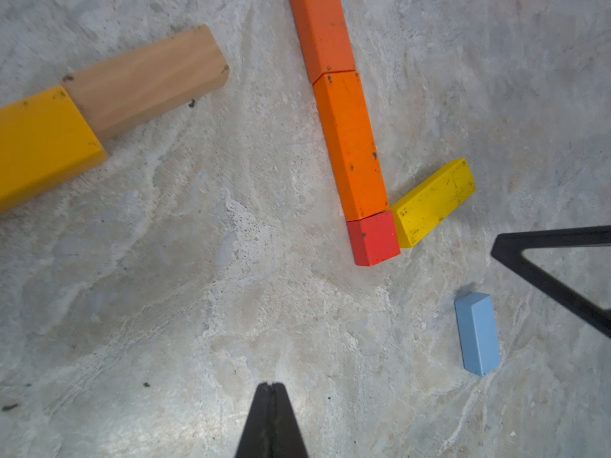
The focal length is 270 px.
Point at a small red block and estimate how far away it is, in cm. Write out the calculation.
Pixel: (372, 239)
Opposite edges: (369, 216), (379, 262)
Size in the image = √((379 - 369)² + (262 - 216)²) = 47 px
Physical size ≈ 3.0 cm
Depth = focal length · physical size / size in the image = 270 · 3.0 / 47 = 17.2 cm
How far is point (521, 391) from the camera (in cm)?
27.6
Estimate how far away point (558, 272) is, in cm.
30.9
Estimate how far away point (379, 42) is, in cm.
20.3
